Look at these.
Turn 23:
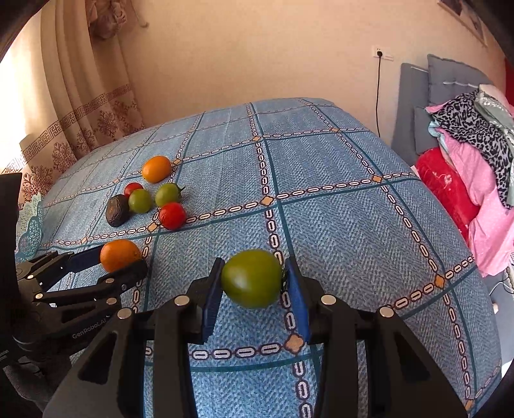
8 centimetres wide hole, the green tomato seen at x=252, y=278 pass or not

yes

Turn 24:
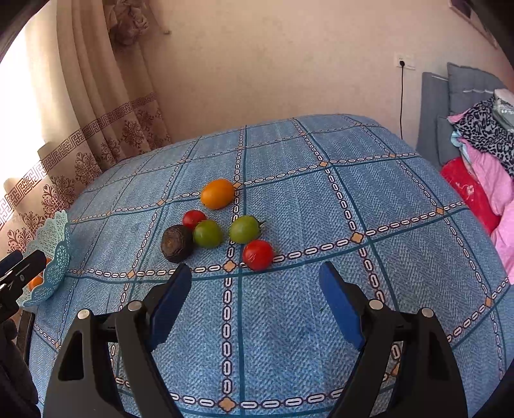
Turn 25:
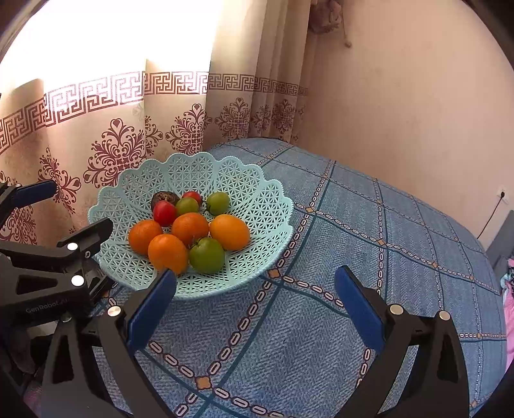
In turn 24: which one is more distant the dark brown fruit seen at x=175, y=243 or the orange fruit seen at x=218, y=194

In terms of distance to the camera, between the dark brown fruit seen at x=175, y=243 and the orange fruit seen at x=218, y=194 the larger belongs to the orange fruit.

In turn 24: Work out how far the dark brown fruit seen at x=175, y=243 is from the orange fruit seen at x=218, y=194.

Going straight from the dark brown fruit seen at x=175, y=243 to the orange fruit seen at x=218, y=194 covers 7.8 centimetres.

